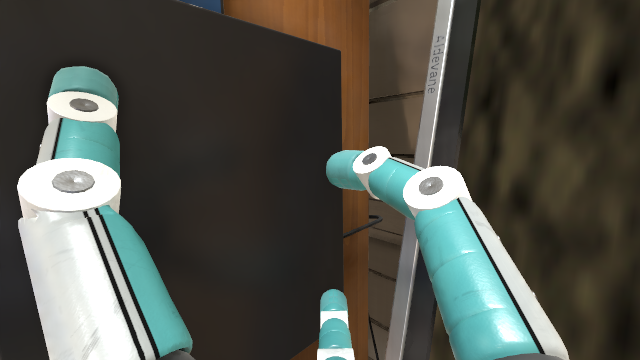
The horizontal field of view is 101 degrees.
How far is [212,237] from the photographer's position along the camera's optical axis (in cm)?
15.6

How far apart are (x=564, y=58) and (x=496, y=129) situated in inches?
1.75

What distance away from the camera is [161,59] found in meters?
0.13

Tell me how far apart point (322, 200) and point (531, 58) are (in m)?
0.16

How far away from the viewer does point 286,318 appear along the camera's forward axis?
0.658ft

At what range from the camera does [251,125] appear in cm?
16.6

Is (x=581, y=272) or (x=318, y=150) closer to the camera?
(x=581, y=272)

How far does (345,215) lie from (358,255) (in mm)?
61

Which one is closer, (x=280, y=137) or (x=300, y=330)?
(x=280, y=137)

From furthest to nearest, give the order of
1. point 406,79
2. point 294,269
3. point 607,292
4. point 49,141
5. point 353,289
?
1. point 406,79
2. point 353,289
3. point 294,269
4. point 607,292
5. point 49,141

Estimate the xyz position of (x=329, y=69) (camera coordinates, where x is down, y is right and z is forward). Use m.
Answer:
(-0.086, 0.007, 0.207)

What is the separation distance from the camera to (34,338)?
10.9cm

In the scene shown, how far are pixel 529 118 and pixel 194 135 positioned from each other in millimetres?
182

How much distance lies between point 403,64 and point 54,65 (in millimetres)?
409

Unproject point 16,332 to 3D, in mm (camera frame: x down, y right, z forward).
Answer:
(60, -119, 105)

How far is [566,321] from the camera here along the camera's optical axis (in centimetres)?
12.6

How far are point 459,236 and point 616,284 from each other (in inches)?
4.52

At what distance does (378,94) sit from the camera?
1.596 feet

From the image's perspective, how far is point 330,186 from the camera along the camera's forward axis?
8.66 inches

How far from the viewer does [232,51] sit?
0.15m

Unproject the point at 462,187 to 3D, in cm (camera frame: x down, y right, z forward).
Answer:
(0.2, 3.9, 7.4)

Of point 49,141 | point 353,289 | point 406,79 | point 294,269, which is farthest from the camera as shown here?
point 406,79

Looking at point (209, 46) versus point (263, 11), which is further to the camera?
point (263, 11)
